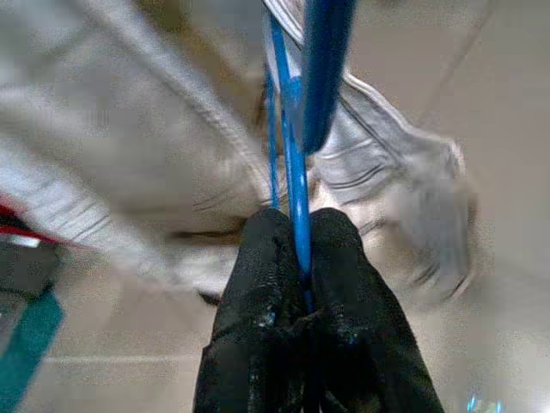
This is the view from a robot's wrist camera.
the spot at (223, 310)-to-spot at (482, 344) depth gap:
52.5 centimetres.
depth reading for the spot at (331, 230):
7.9 centimetres.
spatial distance the spot at (482, 344) to the spot at (443, 38):
69.4 centimetres.
nearer to lens (the spot at (461, 391) / the spot at (278, 336)):
The spot at (278, 336).
line length the spot at (474, 319) to the spot at (331, 230):
65.6 centimetres.
